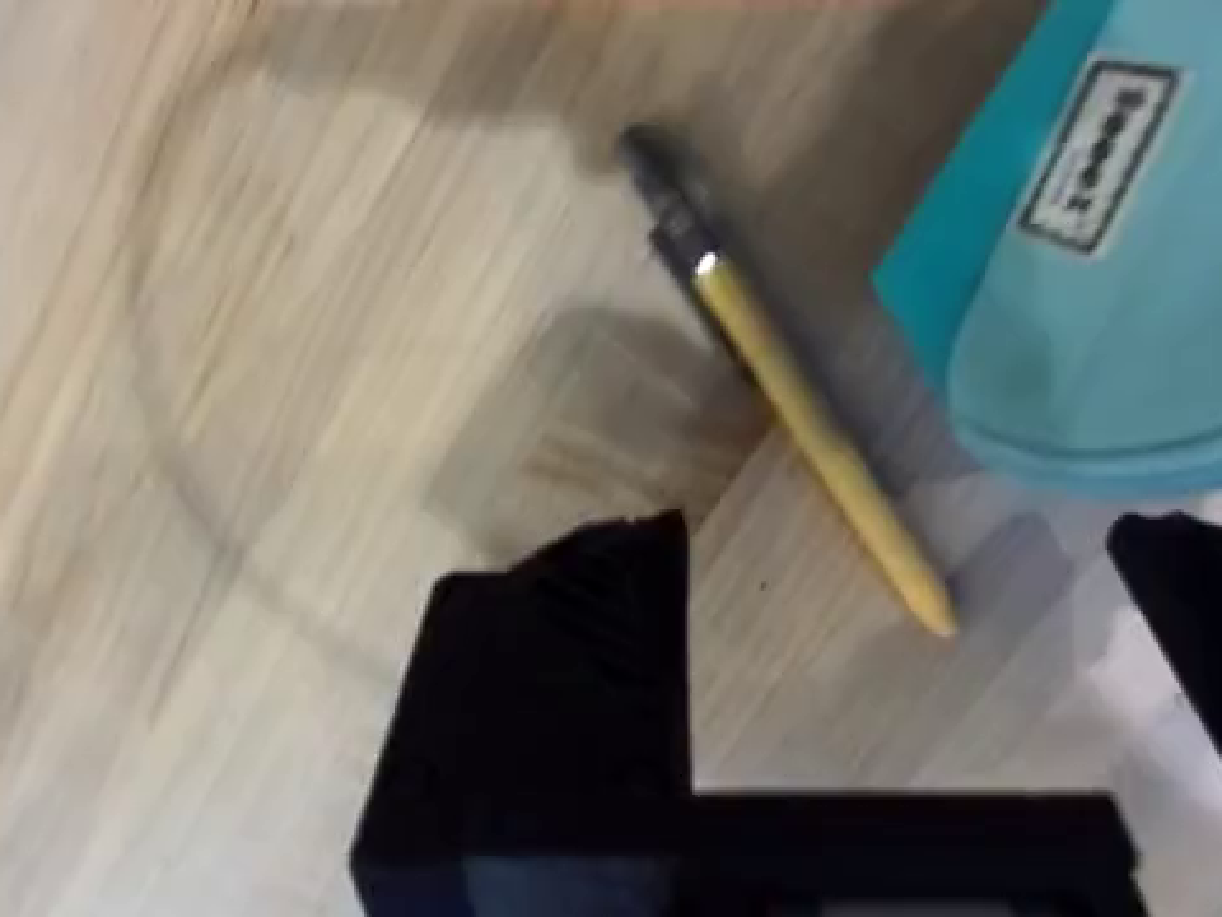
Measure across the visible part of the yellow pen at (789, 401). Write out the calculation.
Actual size ≈ 14.2 cm
Edge pixels: (624, 134), (931, 630)
Apparent size = √((931 − 624)² + (630 − 134)²) = 583 px
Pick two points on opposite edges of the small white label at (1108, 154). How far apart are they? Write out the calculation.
Actual size ≈ 1.7 cm
Edge pixels: (1060, 132), (1139, 168)
Apparent size = √((1139 − 1060)² + (168 − 132)²) = 87 px
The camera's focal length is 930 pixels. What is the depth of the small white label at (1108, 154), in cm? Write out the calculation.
Distance = focal length × actual size ÷ apparent size = 930 × 1.7 ÷ 87 = 18.2 cm
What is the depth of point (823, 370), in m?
0.225
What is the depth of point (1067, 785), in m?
0.263
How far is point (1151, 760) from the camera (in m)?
0.261
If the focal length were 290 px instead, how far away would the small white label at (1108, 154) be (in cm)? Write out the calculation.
Distance = focal length × actual size ÷ apparent size = 290 × 1.7 ÷ 87 = 5.7 cm
